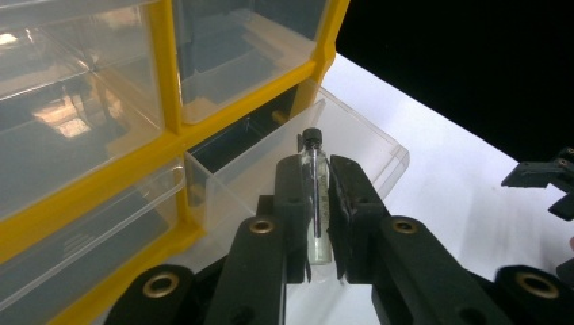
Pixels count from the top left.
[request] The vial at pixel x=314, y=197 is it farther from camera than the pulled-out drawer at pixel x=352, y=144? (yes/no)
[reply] No
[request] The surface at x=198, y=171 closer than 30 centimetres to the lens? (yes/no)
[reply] Yes
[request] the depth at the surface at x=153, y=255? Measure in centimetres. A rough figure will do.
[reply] 20 centimetres
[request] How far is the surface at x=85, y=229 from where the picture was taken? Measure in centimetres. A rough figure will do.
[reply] 13 centimetres
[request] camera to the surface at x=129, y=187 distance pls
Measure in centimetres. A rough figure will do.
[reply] 14 centimetres
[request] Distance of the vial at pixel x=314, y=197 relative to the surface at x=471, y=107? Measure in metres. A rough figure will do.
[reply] 0.83 metres
